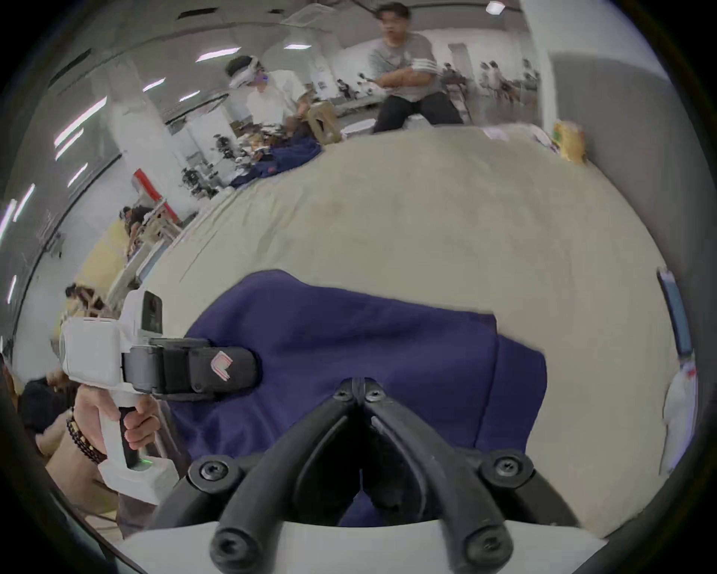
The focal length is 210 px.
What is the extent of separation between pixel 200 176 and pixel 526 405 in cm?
442.5

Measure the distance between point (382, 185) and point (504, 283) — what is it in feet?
1.07

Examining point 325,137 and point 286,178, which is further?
point 325,137

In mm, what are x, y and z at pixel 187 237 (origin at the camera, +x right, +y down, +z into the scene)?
(-826, -242, 791)

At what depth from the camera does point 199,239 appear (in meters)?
0.67

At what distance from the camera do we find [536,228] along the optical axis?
0.24 m

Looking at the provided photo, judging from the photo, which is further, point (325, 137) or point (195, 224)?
point (325, 137)

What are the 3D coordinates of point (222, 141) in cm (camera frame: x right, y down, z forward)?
(-260.4, -278.0, 287.1)

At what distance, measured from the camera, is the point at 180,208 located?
9.935 ft

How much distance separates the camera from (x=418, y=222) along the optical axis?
0.32 m

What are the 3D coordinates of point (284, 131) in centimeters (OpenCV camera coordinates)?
(-49.2, -103.9, 111.5)

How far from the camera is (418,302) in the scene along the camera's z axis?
0.772ft

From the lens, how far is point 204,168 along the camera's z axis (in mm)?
3023

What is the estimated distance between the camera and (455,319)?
199 mm

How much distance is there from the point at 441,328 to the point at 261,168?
1.08 meters

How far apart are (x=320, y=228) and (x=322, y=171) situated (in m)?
0.34

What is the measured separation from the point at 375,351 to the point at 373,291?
8.3 cm

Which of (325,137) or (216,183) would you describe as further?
(216,183)

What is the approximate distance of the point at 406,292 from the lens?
0.25 meters

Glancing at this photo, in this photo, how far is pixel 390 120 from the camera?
98.2 centimetres

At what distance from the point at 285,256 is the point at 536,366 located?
40.2 centimetres

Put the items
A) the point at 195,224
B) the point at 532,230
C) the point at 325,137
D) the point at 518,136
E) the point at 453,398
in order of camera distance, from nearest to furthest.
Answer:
the point at 453,398 → the point at 532,230 → the point at 518,136 → the point at 195,224 → the point at 325,137

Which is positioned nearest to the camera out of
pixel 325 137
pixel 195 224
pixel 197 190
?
pixel 195 224
